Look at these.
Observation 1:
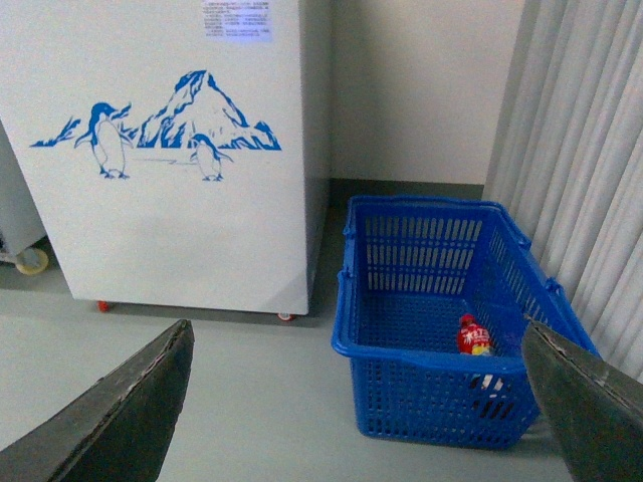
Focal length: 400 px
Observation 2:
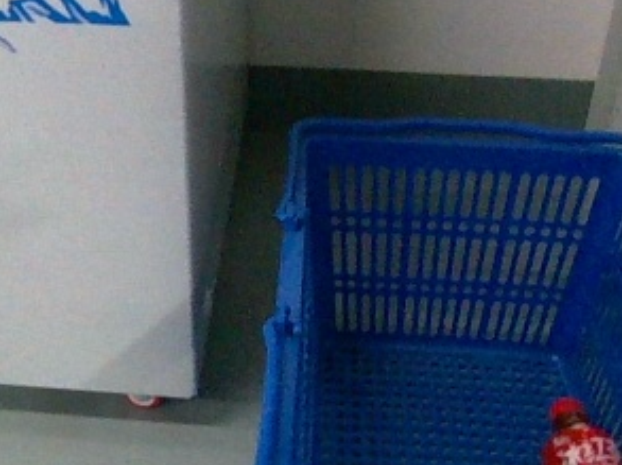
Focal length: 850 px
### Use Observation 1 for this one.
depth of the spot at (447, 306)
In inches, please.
About 36 in.

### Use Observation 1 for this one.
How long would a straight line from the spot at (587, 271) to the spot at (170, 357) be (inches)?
Looks like 29 in.

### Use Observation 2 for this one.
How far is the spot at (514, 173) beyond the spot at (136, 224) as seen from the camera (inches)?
Approximately 5 in.

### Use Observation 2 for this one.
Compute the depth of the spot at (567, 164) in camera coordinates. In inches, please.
The camera is 31 in from the spot at (567, 164).

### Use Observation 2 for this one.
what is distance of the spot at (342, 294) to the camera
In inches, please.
About 34 in.

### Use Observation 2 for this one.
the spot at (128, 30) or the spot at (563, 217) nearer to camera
Closer: the spot at (128, 30)

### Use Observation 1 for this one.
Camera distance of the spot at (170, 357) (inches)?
3 in or so.

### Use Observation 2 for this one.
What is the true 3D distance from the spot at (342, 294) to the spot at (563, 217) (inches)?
Estimated: 9 in.

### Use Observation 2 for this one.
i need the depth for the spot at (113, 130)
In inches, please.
The camera is 25 in from the spot at (113, 130).

